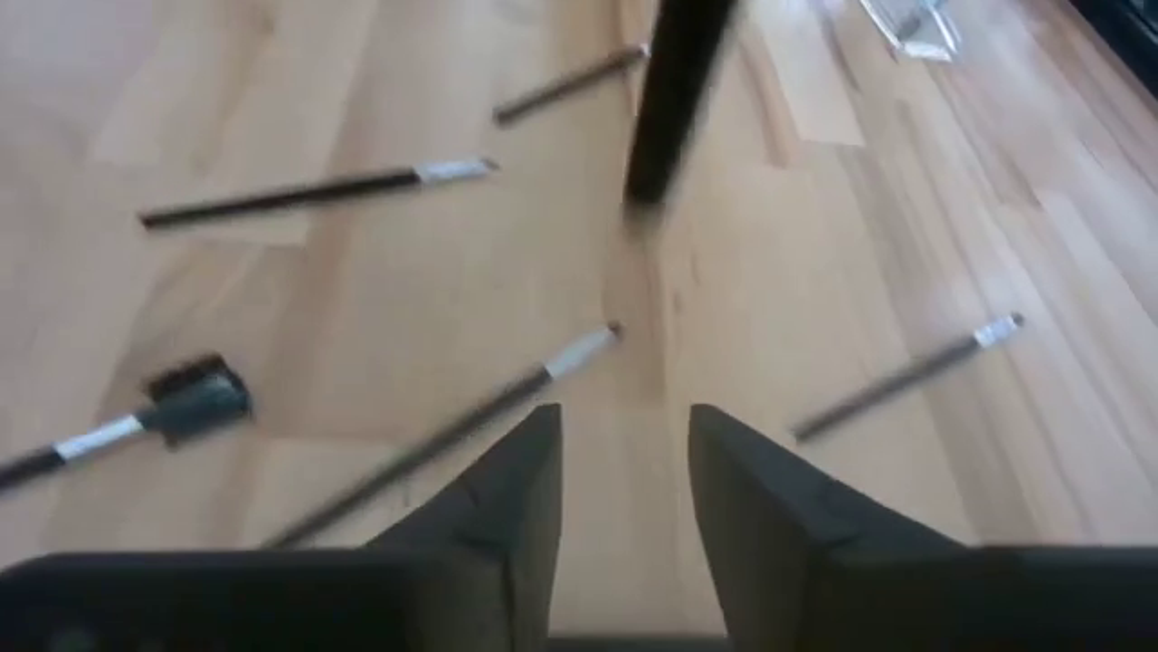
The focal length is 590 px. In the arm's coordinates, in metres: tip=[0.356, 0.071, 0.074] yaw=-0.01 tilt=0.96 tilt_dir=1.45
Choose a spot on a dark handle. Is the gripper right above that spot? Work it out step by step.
Dark handle: at (33, 464)
Spot straight below the gripper: (564, 552)
Offset right in the picture: about -0.159 m
Offset up in the picture: about 0.018 m
Picture right, in the arm's axes = (cos(yaw), sin(yaw)) = (cos(-0.01), sin(-0.01)) = (1.000, -0.010)
Picture up, in the arm's axes = (-sin(yaw), cos(yaw)) = (0.010, 1.000)
Move = offset right * picture right + offset up * picture up = -0.159 * (1.000, -0.010) + 0.018 * (0.010, 1.000) = (-0.159, 0.020) m
New position = tip + move = (0.356, 0.071) + (-0.159, 0.020) = (0.197, 0.091) m
Length of the move = sqrt((-0.159)^2 + 0.020^2) = 0.160 m
Lined up (within 0.02 m)? 0.160 >= 0.02, so no
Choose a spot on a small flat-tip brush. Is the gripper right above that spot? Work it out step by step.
Small flat-tip brush: at (436, 172)
Spot straight below the gripper: (564, 552)
Offset right in the picture: about -0.060 m
Offset up in the picture: about 0.156 m
Picture right, in the arm's axes = (cos(yaw), sin(yaw)) = (cos(-0.01), sin(-0.01)) = (1.000, -0.010)
Picture up, in the arm's axes = (-sin(yaw), cos(yaw)) = (0.010, 1.000)
Move = offset right * picture right + offset up * picture up = -0.060 * (1.000, -0.010) + 0.156 * (0.010, 1.000) = (-0.058, 0.157) m
New position = tip + move = (0.356, 0.071) + (-0.058, 0.157) = (0.298, 0.228) m
Length of the move = sqrt((-0.058)^2 + 0.157^2) = 0.167 m
Lined up (within 0.02 m)? 0.167 >= 0.02, so no
